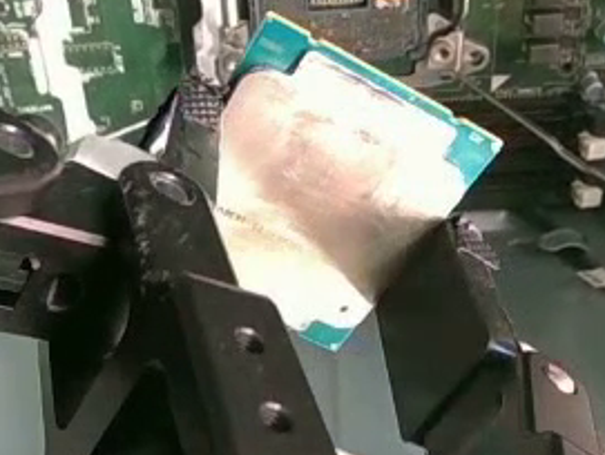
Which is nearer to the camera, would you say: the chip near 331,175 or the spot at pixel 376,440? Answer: the chip near 331,175
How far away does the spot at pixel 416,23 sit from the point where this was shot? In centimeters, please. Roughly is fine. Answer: approx. 30 cm
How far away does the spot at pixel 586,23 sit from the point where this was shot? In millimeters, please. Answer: approx. 303 mm
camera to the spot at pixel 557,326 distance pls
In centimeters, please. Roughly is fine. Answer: approx. 30 cm
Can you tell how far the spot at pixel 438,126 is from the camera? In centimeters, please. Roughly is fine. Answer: approx. 14 cm
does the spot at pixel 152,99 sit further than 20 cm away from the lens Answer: yes
